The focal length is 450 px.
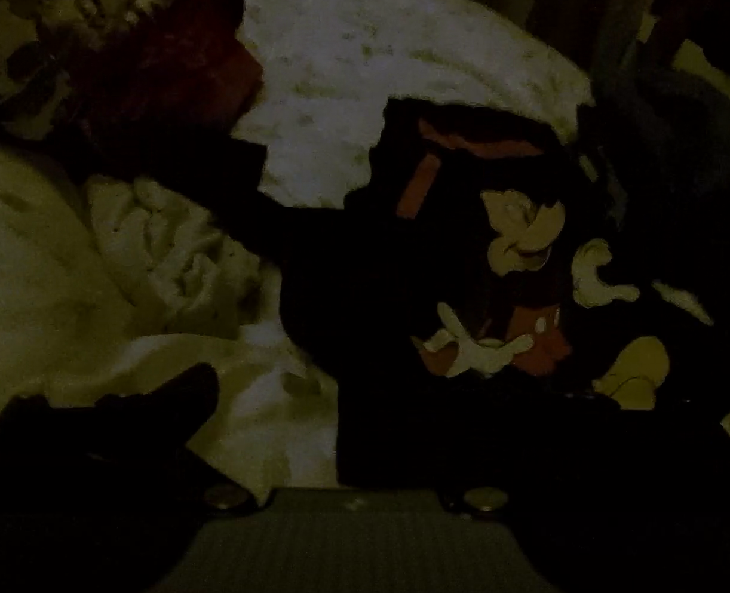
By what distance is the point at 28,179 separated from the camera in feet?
0.901

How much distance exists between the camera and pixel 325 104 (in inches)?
21.48

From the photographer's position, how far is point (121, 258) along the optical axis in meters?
0.290

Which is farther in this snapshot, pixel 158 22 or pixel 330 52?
pixel 330 52

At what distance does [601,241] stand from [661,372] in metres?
0.164

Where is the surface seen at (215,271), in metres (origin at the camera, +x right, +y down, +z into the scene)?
(-0.101, -0.016, 0.291)

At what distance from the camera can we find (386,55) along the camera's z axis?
0.647 metres

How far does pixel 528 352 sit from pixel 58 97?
0.460m

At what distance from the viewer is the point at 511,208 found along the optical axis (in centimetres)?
43.2

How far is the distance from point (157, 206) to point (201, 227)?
0.041 meters

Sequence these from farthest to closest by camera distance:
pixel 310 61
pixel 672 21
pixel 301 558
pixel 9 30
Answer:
pixel 672 21 > pixel 310 61 > pixel 9 30 > pixel 301 558

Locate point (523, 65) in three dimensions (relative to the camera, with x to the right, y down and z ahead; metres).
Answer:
(0.275, -0.388, 0.655)

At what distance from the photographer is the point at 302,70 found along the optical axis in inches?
23.65

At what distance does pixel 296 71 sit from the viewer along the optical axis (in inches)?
23.48

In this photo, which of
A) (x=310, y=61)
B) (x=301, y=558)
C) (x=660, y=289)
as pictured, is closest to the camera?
(x=301, y=558)

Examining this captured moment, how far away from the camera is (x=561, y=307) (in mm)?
383

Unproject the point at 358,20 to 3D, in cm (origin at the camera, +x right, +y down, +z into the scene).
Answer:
(-1.0, -51.2, 71.9)

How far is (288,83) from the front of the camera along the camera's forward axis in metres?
0.576

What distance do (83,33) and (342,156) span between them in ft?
1.046

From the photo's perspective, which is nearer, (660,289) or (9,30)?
(9,30)

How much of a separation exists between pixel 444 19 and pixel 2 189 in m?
0.806

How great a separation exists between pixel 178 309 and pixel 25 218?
0.430 ft

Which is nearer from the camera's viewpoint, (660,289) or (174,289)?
(174,289)
